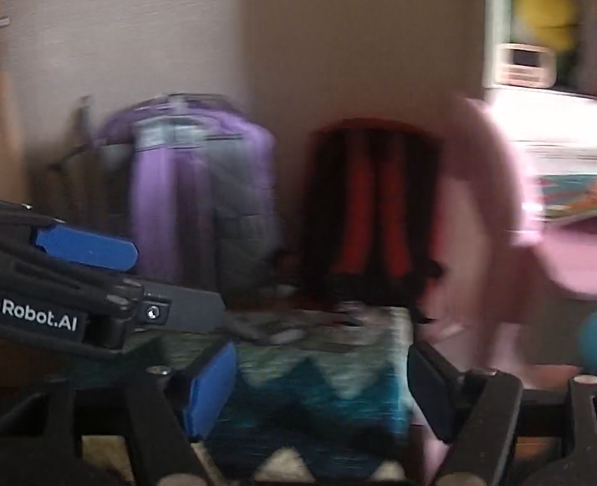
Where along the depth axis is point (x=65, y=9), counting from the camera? 860 mm
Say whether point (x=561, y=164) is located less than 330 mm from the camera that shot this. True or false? false
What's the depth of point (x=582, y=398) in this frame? 74 mm
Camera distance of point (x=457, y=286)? 945 mm
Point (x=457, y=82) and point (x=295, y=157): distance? 348 mm
